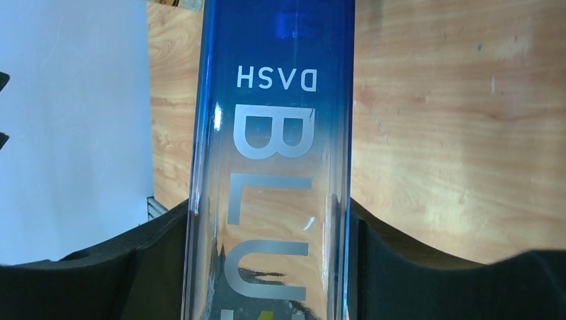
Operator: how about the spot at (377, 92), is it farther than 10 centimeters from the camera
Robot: yes
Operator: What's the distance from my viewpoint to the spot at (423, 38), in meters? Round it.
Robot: 0.24 meters
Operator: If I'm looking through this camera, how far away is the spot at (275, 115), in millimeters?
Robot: 109 millimeters
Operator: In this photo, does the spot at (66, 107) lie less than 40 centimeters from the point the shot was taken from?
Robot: no
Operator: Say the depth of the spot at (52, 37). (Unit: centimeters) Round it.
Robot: 65 centimeters
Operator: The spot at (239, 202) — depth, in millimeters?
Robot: 107 millimeters
